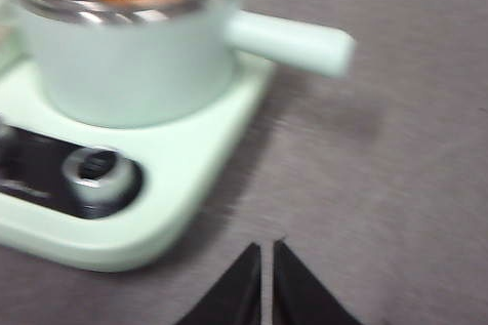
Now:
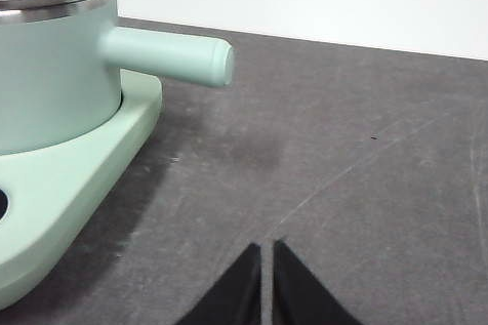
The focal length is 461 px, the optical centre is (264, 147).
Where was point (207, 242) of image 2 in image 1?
[307, 213]
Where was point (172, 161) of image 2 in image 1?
[278, 125]
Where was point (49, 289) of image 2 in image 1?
[178, 243]
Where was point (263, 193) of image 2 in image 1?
[362, 166]
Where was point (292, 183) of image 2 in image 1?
[391, 157]
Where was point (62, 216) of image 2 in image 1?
[191, 194]
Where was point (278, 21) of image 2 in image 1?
out of view
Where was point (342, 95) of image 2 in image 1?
[454, 54]
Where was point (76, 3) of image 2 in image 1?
out of view
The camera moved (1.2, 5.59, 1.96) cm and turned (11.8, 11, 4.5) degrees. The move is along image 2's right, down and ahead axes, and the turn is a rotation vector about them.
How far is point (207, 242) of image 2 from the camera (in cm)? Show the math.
Match in image 1: (307, 213)
Lens distortion: small
Corrected for the turn = (307, 213) rotated by (-11.8, -11, -4.5) degrees = (227, 314)
Parallax in y = 314 - 242 = 72 px
Pixels from centre = 314 - 147 = 167 px
Depth = (focal length * move down - pixels from centre * move ahead) / parallax = (461 * 5.59 - 167 * 1.96) / 72 = (2576.99 - 327.32) / 72 = 2249.67 / 72 = 31.2 cm
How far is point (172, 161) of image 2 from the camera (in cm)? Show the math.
Match in image 1: (278, 125)
Lens distortion: small
Corrected for the turn = (278, 125) rotated by (-11.8, -11, -4.5) degrees = (190, 224)
Parallax in y = 224 - 161 = 63 px
Pixels from centre = 224 - 147 = 77 px
Depth = (focal length * move down - pixels from centre * move ahead) / parallax = (461 * 5.59 - 77 * 1.96) / 63 = (2576.99 - 150.92) / 63 = 2426.07 / 63 = 38.5 cm
